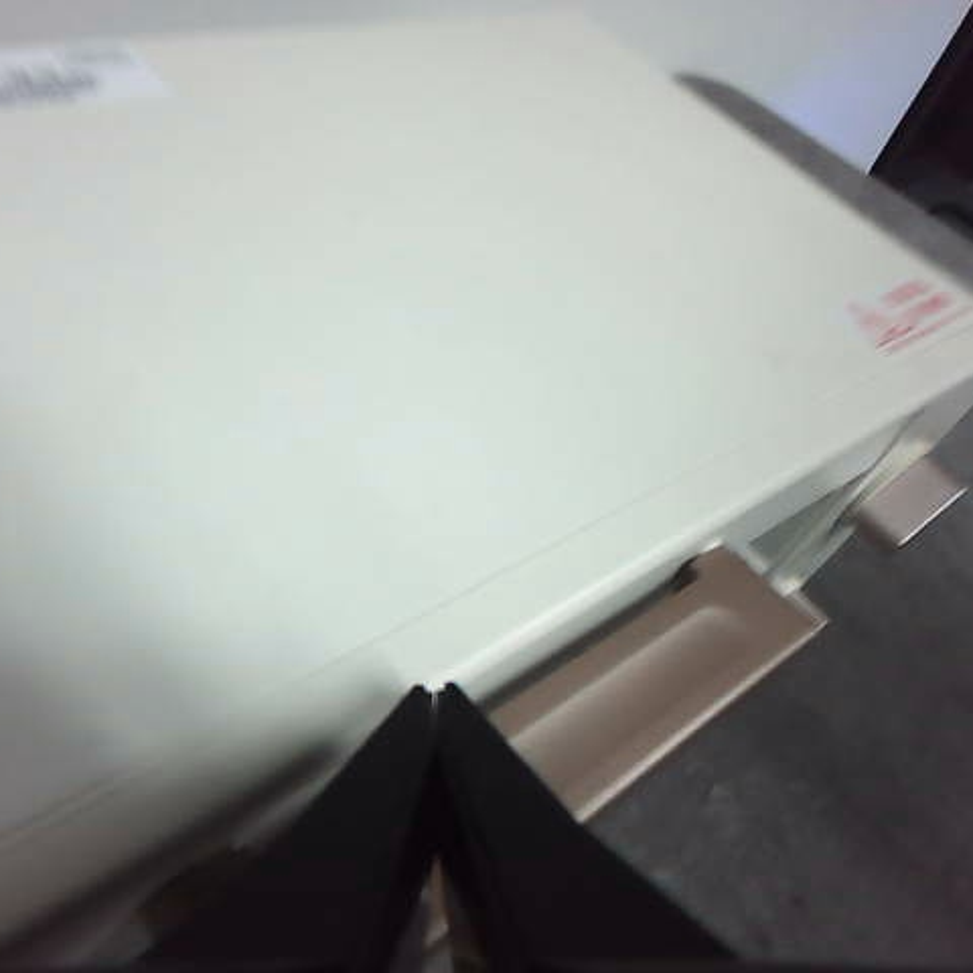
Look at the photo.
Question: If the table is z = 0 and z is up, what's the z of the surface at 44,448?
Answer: 0.0 centimeters.

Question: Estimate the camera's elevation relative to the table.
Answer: 12.6 centimeters.

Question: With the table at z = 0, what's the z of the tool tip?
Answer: 1.8 centimeters.

